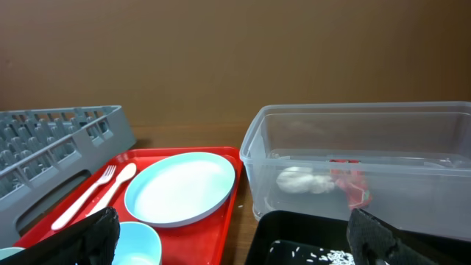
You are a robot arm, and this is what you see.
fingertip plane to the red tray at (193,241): 15.0 cm
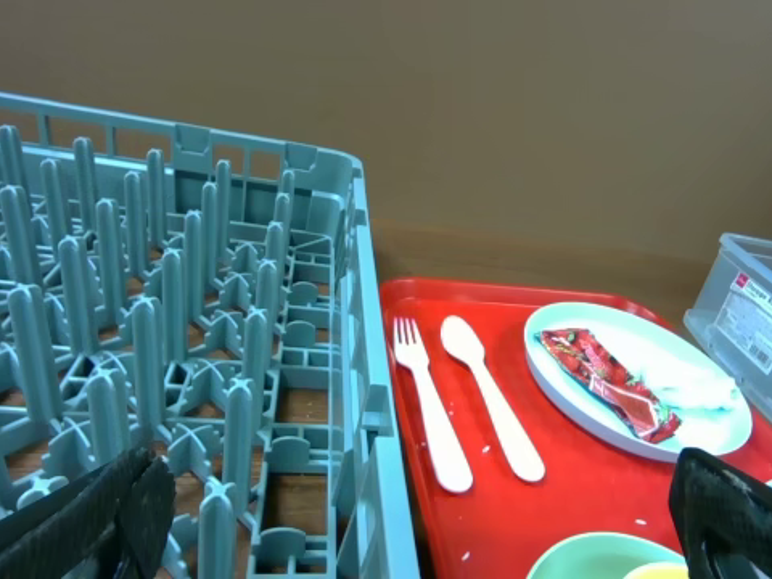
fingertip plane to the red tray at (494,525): 13.0 cm
